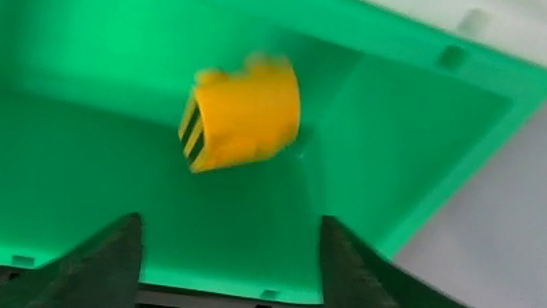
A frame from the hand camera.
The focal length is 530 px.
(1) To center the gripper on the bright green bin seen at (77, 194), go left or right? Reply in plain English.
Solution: For alignment with the bright green bin seen at (77, 194), the direction of travel is left.
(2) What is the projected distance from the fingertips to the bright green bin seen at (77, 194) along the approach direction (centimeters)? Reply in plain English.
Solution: Looking down the gripper's axis, the fingertips are behind the bright green bin seen at (77, 194) by 3.0cm.
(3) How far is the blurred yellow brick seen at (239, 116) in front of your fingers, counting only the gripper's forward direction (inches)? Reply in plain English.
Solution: The forward offset of the blurred yellow brick seen at (239, 116) from the gripper's fingertips along the gripper's axis is 2.3in.
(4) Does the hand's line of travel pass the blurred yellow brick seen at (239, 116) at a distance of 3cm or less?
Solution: Yes
